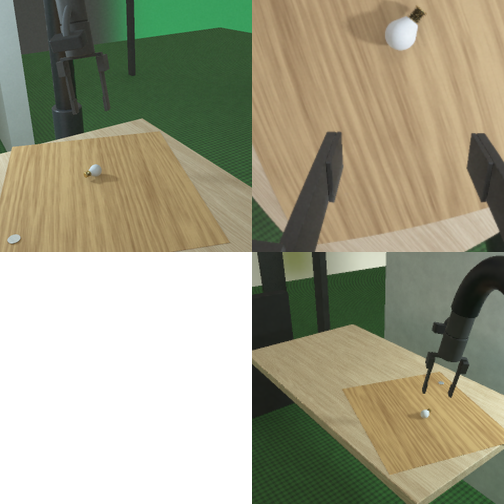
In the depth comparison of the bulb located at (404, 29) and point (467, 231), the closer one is the bulb located at (404, 29).
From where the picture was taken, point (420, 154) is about 0.281 m away.
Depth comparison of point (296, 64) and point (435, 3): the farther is point (296, 64).
